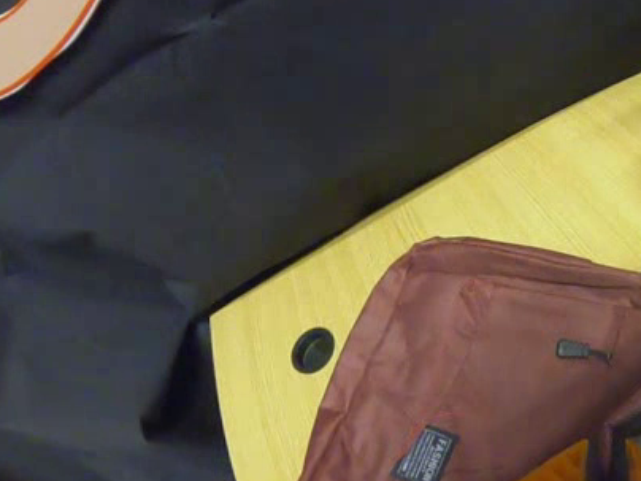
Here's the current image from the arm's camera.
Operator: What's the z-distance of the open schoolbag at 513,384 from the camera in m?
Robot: Its depth is about 0.297 meters.
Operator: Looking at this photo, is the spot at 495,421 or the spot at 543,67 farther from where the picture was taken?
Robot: It's the spot at 543,67.
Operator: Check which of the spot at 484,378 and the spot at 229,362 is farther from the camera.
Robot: The spot at 229,362, it's more distant.
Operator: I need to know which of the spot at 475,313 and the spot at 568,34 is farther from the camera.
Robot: The spot at 568,34.
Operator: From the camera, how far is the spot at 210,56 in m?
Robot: I'd say 0.379 meters.
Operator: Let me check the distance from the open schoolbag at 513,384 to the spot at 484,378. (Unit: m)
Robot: About 0.020 meters.
